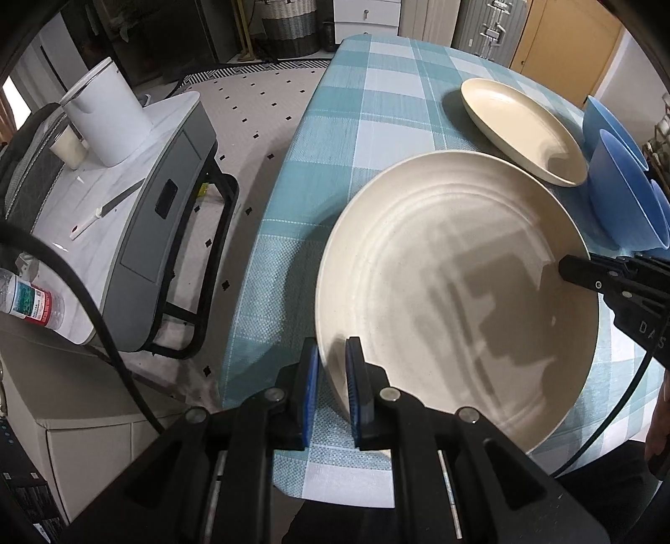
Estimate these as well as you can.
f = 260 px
> Where in the image do you see the checked counter, and how far from the camera (in millimeters)?
(356, 117), 224 mm
> The cream plate at (457, 293) is how far from the camera (millimeters)? Tell me briefly.
The camera is 147 mm from the cream plate at (457, 293).
> Find which of the point at (512, 294) and the point at (290, 115) lies farther from the camera. Tell me briefly.
My answer is the point at (290, 115).
> Say the depth of the point at (158, 186). Answer in millimeters. Tell me briefly.
It's about 373 mm away.
